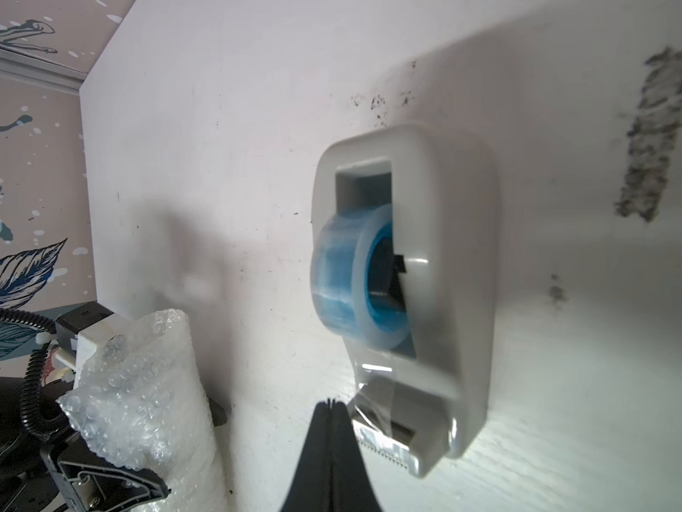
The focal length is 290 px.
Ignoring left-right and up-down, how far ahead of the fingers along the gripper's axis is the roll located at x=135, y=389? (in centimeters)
About 6.6 centimeters.
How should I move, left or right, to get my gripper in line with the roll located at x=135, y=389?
Left.
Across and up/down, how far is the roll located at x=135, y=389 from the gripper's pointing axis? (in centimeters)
Left by 12.7 centimeters and down by 6.9 centimeters.
